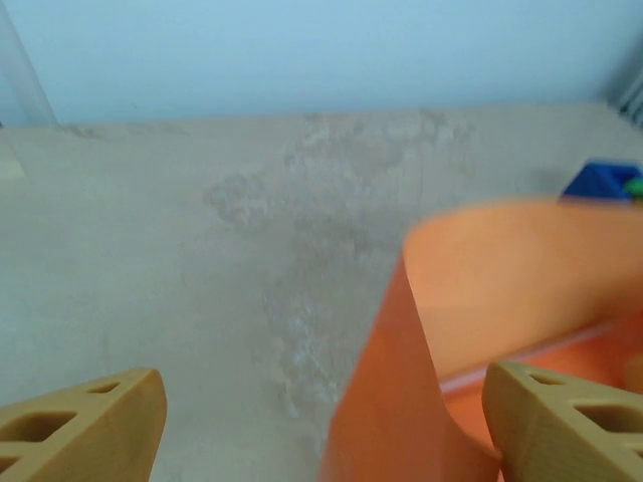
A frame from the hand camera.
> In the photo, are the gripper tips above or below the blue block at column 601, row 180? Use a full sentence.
In the photo, the gripper tips are below the blue block at column 601, row 180.
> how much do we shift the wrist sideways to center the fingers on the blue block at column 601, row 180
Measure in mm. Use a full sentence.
The lateral move that lines the hand up with the blue block at column 601, row 180 is 283 mm to the right.
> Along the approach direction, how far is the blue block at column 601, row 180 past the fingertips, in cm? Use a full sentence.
Along the tool axis, the blue block at column 601, row 180 sits beyond the tool tip by 31.0 cm.
